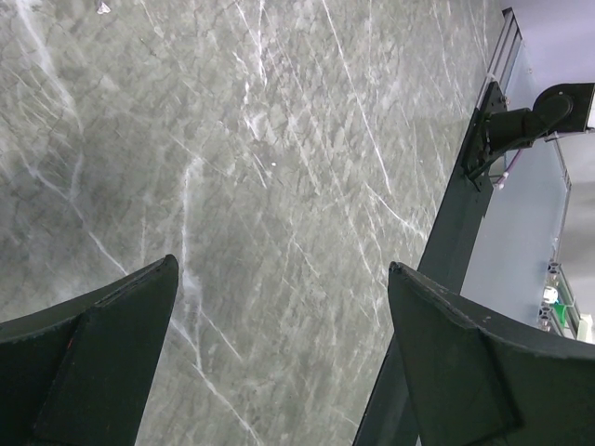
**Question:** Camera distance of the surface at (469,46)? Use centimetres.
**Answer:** Roughly 57.1 cm.

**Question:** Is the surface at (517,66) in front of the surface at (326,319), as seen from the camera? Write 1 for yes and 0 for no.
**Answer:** 0

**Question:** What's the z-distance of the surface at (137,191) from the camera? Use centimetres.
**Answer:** 23.9 cm from the camera.

